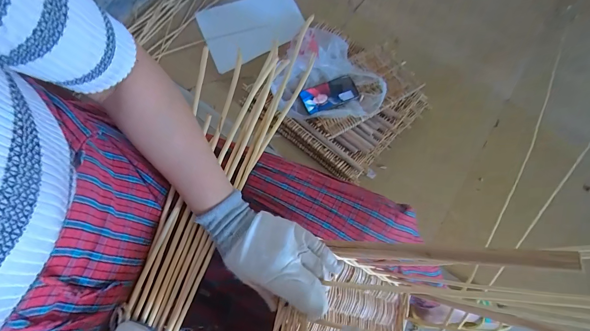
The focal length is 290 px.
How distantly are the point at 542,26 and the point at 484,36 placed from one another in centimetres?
34.0

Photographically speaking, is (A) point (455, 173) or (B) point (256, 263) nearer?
(B) point (256, 263)

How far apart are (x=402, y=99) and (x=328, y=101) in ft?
0.744

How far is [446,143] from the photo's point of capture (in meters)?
0.881

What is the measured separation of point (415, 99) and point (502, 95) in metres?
0.330

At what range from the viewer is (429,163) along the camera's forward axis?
2.818 feet

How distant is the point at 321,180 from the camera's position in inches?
16.99

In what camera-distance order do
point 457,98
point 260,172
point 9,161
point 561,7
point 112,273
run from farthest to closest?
point 561,7 → point 457,98 → point 260,172 → point 112,273 → point 9,161

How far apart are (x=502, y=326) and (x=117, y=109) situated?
0.887 metres

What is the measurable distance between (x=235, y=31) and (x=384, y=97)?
1.831 feet

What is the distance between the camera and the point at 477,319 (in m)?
0.654

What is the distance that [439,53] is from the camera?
3.653 ft

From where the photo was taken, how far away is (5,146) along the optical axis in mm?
181

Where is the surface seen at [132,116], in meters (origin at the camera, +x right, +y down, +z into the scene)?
(-0.181, -0.054, 0.326)

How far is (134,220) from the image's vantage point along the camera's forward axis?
346 mm

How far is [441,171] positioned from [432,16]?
0.522 m

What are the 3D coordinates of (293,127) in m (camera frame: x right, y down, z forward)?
(-0.005, -0.105, 0.807)

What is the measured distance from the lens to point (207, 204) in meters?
0.344

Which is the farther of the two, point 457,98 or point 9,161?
point 457,98

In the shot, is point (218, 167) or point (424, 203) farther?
point (424, 203)

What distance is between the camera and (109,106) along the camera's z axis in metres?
0.325

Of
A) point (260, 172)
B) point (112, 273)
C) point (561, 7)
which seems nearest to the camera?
point (112, 273)

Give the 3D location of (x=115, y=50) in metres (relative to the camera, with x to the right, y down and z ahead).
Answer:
(-0.169, -0.109, 0.277)
